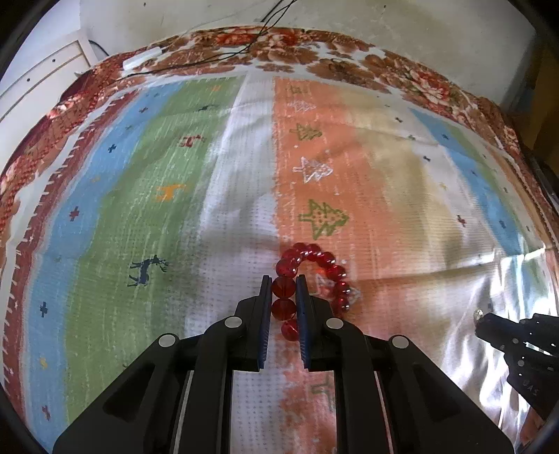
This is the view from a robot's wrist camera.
Prompt: From where the camera is, is the surface at (252, 227) the more distant one compared to the surface at (306, 326)? Reply YES or NO.
Response: YES

Prompt: Could you estimate how far the surface at (327, 259) is from the camera, in inches?
Response: About 5.9 inches.

Prompt: Estimate the distance from the camera to the surface at (439, 215). Answer in inches.
Response: Looks like 8.0 inches.

Prompt: What's the difference between how far the surface at (227, 176) is and how far the surface at (181, 212) is from the camera, in inches?
Response: It's 1.2 inches farther away.

